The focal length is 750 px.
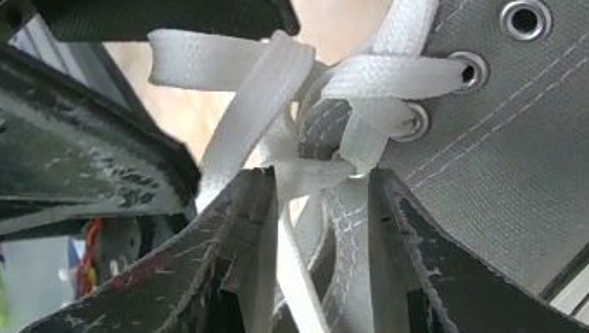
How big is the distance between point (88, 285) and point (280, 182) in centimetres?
38.8

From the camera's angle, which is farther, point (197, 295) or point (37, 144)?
point (37, 144)

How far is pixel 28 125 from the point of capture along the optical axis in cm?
13.6

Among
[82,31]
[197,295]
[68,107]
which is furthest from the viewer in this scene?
[82,31]

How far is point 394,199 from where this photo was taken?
0.405 feet

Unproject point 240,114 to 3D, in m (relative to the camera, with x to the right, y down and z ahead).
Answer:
(-0.010, -0.010, 0.147)

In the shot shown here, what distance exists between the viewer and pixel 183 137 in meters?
0.40

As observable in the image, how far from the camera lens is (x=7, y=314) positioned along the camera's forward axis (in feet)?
2.71

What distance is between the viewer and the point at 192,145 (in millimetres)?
394

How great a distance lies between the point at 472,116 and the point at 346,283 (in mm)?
55

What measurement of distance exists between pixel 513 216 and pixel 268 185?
51 millimetres

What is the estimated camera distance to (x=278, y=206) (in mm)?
162

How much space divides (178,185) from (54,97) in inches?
1.05

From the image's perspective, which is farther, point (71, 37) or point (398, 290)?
point (71, 37)

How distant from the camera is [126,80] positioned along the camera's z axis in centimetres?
47.0

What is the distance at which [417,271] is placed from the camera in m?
0.09

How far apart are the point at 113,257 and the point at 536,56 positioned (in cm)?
38.3

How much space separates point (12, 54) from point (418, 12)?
74mm

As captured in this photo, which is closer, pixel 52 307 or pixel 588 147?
pixel 588 147

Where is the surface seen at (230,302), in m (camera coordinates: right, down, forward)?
(-0.008, 0.017, 0.097)

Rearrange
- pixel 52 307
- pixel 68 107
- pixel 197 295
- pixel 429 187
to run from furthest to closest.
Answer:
pixel 52 307 > pixel 429 187 > pixel 68 107 > pixel 197 295

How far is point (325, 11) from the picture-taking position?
0.28m

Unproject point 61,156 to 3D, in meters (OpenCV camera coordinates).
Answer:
(-0.042, -0.002, 0.140)
